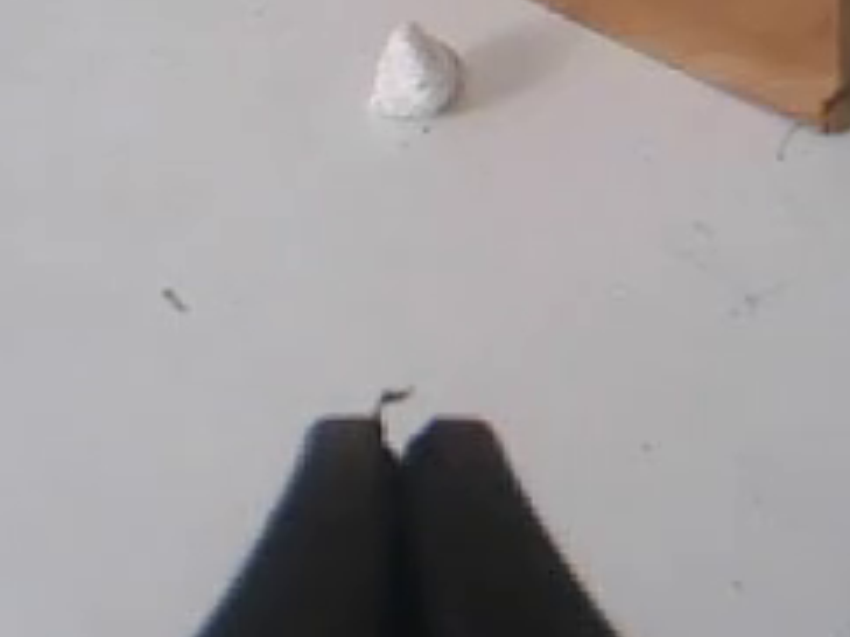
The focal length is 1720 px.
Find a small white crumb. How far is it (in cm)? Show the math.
Position in the image: (418, 82)
Endpoints: (411, 120), (427, 37)
Apparent size = √((427 − 411)² + (120 − 37)²) = 85 px
Real size ≈ 1.7 cm
Distance = focal length × real size / apparent size = 1720 × 1.7 / 85 = 34.4 cm
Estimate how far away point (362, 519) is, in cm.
9.9
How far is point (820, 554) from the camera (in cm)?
26.7
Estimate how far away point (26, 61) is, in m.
0.390
